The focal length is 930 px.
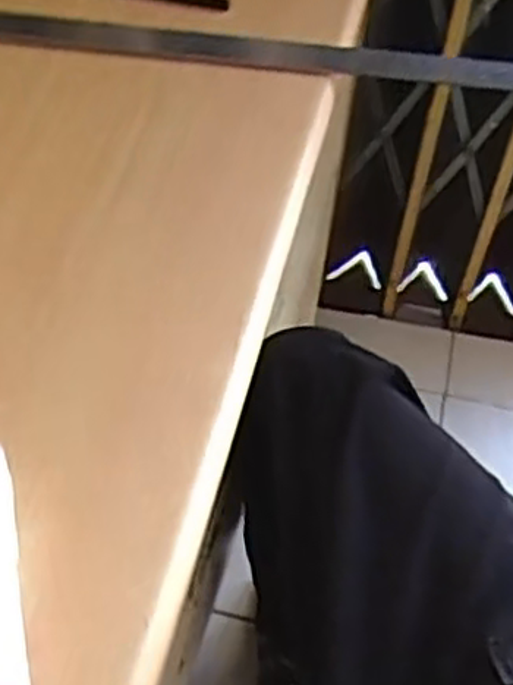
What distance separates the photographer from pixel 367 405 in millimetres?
680

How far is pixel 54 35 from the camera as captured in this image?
1.804 feet

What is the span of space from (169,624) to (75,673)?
3.9 centimetres

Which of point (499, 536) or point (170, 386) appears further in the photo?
point (499, 536)

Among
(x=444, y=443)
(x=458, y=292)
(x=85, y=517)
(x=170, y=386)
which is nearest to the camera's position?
(x=85, y=517)

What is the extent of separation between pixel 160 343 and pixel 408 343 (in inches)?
40.12

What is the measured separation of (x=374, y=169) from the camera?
128.8cm

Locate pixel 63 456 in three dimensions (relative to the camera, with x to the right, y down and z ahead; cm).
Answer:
(-7.9, 4.7, 38.1)

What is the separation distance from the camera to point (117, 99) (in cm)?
53.0

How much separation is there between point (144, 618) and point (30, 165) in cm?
26.3

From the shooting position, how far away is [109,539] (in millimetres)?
360

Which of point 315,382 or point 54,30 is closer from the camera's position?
point 54,30

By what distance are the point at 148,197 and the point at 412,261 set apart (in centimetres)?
99.2

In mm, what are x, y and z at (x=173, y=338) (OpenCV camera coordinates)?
(-39, -2, 433)

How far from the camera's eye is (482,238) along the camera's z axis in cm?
133.3

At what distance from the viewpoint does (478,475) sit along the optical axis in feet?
2.12

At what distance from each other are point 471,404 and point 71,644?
1090 millimetres

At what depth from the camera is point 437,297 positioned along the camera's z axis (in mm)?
1496

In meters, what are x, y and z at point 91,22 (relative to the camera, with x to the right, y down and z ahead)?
(-0.098, -0.190, 0.562)

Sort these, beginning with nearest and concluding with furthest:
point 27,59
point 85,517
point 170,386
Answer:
point 85,517 < point 170,386 < point 27,59

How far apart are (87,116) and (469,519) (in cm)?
34.5

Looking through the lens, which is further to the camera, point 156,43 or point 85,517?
point 156,43

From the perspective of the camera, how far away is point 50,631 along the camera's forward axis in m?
0.33
